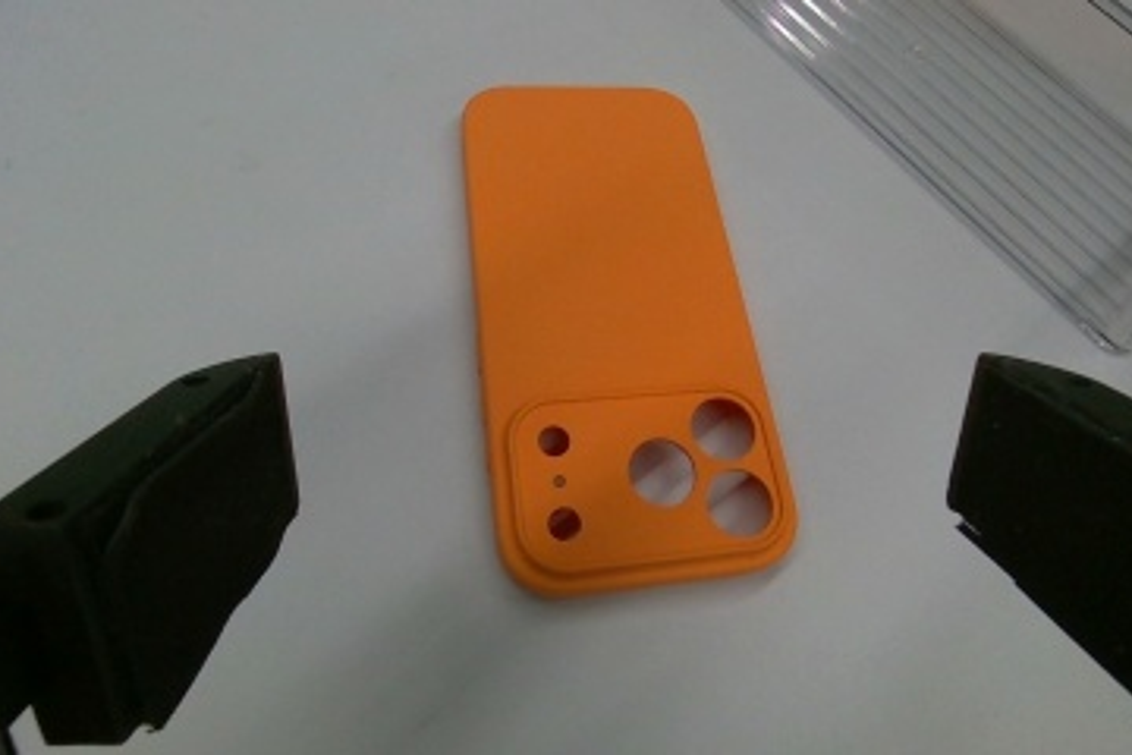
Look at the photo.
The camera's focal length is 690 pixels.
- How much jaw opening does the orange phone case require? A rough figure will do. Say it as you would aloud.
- seventy-four millimetres
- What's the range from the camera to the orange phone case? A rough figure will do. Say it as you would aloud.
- one hundred eighty-five millimetres
